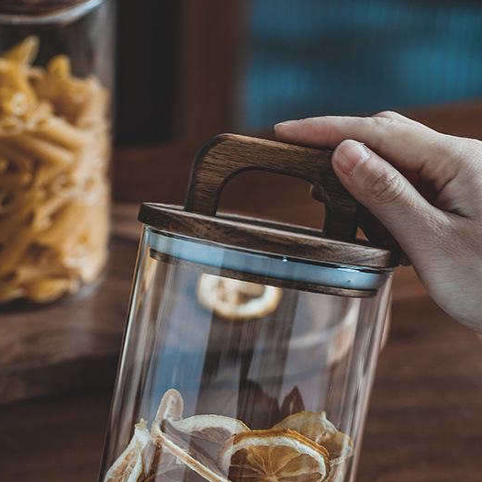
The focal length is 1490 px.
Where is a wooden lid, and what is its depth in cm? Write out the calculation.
Pixel: (267, 232)
Opposite edges: (141, 206), (392, 241)
Span in the image = sqrt((392 - 141)^2 + (241 - 206)^2) = 253 px
True span ≈ 10.3 cm
Distance = focal length * true span / span in the image = 1490 * 10.3 / 253 = 60.7 cm
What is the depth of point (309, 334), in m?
0.63
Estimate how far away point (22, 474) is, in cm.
81.3
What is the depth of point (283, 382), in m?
0.63
